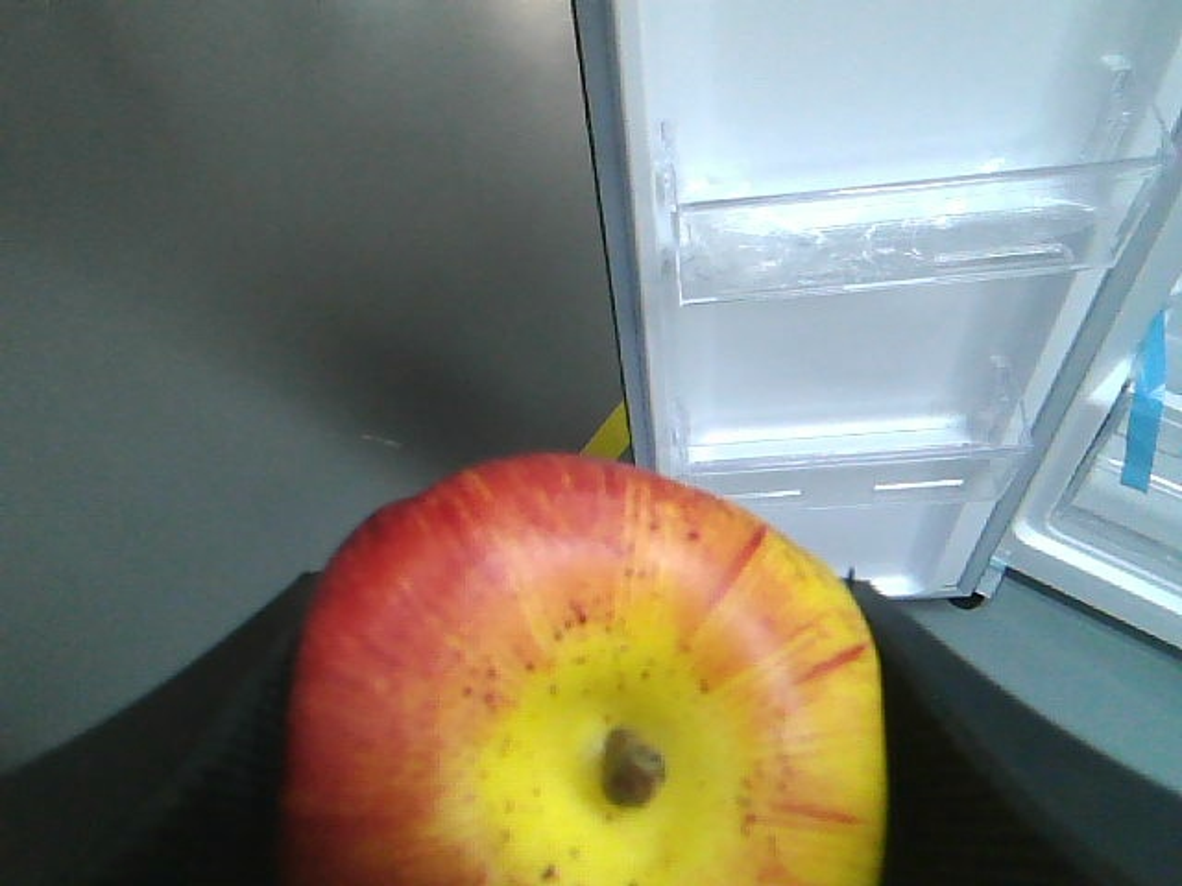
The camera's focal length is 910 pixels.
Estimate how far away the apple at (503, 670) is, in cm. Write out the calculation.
Physical size ≈ 6.0 cm
Opposite edges: (296, 670), (876, 670)
Size in the image = 876 - 296 = 580 px
Depth = focal length × physical size / size in the image = 910 × 6.0 / 580 = 9.4 cm
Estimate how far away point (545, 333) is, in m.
1.504
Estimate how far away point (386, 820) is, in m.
0.086
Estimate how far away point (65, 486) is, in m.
1.425
